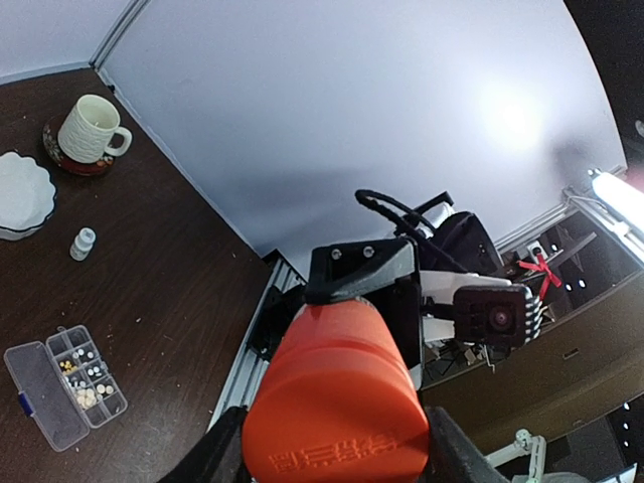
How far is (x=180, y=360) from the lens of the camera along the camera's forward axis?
1.601 feet

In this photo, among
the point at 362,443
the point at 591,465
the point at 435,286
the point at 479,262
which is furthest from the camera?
the point at 591,465

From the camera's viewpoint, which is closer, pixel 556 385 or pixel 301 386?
pixel 301 386

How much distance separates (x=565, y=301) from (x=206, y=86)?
4.043m

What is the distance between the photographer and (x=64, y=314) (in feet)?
1.176

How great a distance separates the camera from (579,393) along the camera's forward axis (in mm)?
1932

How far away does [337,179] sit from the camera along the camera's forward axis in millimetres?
763

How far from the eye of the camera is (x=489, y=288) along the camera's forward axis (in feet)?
0.608

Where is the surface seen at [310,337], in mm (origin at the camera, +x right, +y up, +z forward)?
(-7, -27, 106)

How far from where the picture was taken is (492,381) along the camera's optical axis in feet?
8.497

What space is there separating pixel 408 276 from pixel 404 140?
56.6 cm

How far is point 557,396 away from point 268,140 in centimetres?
268.4

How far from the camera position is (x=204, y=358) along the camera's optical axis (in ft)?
1.740

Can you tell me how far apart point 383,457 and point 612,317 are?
3145 mm

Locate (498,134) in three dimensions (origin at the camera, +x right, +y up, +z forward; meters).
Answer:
(0.373, 0.263, 0.664)

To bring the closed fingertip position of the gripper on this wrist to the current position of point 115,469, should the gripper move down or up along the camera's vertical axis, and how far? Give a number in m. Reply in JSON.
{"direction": "down", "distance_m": 0.219}

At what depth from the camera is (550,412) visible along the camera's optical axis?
2044mm

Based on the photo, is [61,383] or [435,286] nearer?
[435,286]

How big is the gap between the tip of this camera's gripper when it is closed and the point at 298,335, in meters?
0.034

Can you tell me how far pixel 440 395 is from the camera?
2850 millimetres

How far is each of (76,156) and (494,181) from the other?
2.834ft

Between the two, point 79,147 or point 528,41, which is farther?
point 528,41

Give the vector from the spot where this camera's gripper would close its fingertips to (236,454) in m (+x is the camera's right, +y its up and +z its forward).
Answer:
(-0.027, -0.002, -0.014)

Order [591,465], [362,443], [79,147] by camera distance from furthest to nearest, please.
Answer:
[591,465], [79,147], [362,443]

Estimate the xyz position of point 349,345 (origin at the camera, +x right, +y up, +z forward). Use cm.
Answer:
(0.5, -2.7, 9.4)

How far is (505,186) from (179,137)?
0.794m

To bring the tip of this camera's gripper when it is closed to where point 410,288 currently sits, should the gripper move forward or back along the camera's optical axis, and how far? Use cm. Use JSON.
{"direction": "forward", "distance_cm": 11.6}
